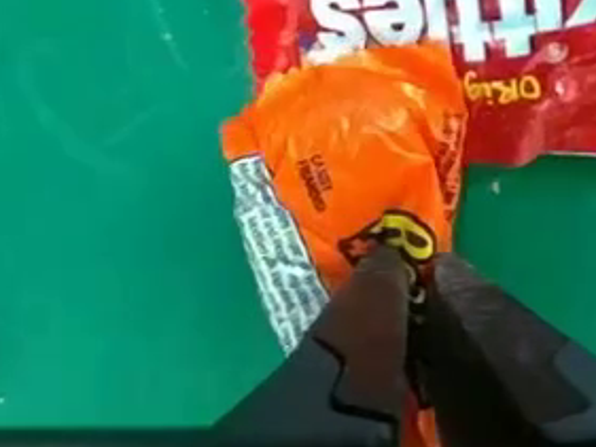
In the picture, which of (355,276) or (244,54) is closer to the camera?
(355,276)

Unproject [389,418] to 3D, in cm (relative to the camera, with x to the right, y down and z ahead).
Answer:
(0.8, 1.7, 6.2)

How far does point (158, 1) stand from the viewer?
122 mm

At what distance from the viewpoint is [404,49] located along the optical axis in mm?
102

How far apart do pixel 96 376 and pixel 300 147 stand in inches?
2.49

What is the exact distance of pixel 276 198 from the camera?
0.357ft

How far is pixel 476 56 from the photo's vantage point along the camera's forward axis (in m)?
0.100

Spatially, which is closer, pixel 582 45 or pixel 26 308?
pixel 582 45

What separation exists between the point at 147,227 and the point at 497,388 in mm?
80

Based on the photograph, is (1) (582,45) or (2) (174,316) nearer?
(1) (582,45)

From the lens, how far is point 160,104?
125 mm

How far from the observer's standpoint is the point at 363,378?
6.7 cm

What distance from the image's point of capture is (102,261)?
0.434 feet

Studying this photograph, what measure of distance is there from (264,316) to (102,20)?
6.0cm

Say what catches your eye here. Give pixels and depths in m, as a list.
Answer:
- orange candy wrapper (351, 164): 0.103 m

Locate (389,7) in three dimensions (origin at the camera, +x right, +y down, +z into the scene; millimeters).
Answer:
(14, -33, 102)

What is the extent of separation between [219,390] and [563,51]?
0.274 ft

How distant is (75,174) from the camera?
131mm
